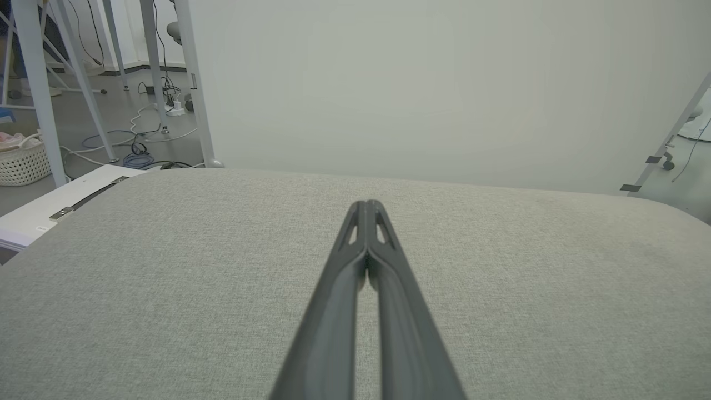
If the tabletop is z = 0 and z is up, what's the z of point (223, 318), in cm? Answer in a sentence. Its height is 0.0 cm.
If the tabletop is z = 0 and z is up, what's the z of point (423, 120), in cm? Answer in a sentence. Its height is 2.5 cm.
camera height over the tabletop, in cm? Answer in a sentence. It's 22.1 cm up.
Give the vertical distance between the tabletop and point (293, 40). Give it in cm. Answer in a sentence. Its height is 17.2 cm.
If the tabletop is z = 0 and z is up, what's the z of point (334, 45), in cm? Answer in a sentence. Its height is 16.8 cm.
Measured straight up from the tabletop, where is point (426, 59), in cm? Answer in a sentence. It's 15.7 cm up.
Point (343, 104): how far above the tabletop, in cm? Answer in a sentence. Its height is 4.8 cm.
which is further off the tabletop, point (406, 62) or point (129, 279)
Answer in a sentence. It's point (406, 62).
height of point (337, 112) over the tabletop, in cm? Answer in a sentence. It's 2.8 cm up.
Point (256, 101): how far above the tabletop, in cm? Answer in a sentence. It's 3.9 cm up.
